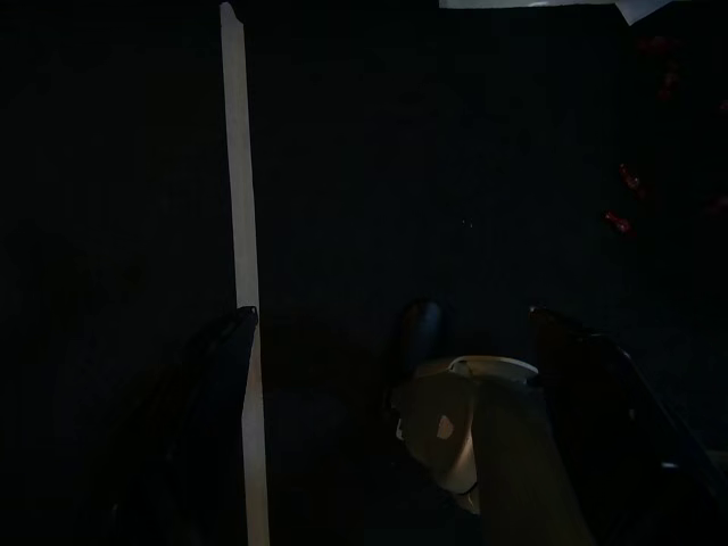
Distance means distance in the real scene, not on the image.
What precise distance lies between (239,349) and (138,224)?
64.6cm

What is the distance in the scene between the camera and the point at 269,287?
662 millimetres

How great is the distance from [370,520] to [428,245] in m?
0.40

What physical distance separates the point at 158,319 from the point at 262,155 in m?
0.28

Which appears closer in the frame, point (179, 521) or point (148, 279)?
point (179, 521)

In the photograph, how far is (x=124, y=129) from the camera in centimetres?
65.7

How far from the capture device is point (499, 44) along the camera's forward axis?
665 millimetres

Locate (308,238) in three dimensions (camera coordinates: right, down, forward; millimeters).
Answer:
(-86, -49, 663)

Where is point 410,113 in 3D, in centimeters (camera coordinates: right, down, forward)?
(5.8, -22.7, 66.4)

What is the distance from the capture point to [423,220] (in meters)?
0.66

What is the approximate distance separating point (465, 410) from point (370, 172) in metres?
0.45

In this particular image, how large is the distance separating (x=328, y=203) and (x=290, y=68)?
0.653 ft

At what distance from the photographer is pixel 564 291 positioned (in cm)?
66.8

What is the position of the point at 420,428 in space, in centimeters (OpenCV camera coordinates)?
(3.5, 10.6, 31.7)

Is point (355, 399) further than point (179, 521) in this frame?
Yes

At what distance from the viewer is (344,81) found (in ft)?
2.17

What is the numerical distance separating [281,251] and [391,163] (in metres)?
0.20

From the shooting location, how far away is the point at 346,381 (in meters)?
0.66

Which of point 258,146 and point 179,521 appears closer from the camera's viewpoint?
point 179,521

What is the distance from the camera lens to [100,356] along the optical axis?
658 millimetres

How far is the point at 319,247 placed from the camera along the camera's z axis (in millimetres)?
663
